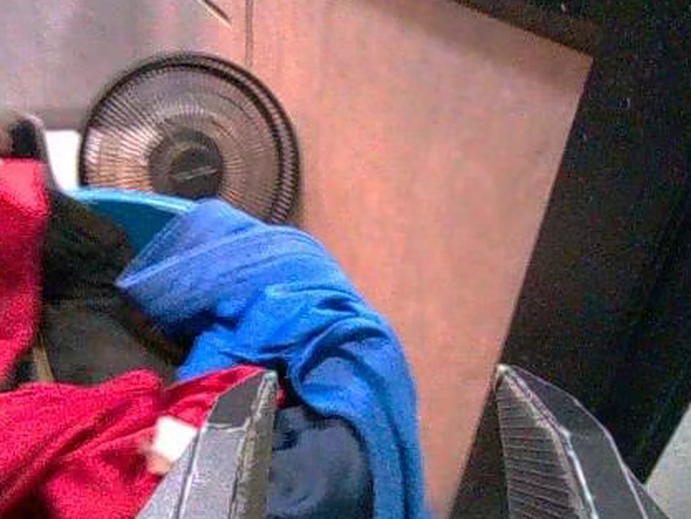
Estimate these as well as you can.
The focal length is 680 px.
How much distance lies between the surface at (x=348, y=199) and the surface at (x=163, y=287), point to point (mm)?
Just about 492 mm.

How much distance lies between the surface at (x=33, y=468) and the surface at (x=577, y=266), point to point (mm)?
Just about 323 mm.

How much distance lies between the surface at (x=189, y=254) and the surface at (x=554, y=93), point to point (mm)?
Just about 300 mm.

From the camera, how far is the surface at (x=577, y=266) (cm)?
I'd say 41.9 cm.

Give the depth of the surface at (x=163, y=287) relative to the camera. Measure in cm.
About 37.6 cm.

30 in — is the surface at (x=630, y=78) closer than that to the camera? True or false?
true

